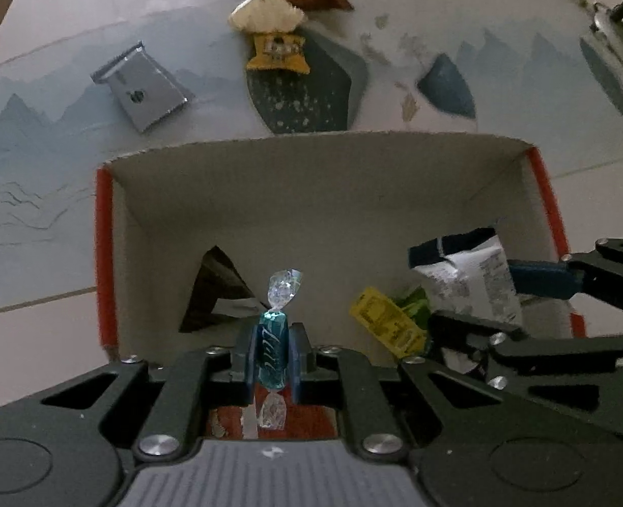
Give me the depth of point 11,271. (Unit: centimeters) Answer: 24.3 centimeters
What is the depth value of point 252,197 (centimeters)? Answer: 24.8 centimeters
Is point 340,80 or point 106,311 the nearer one? Answer: point 106,311
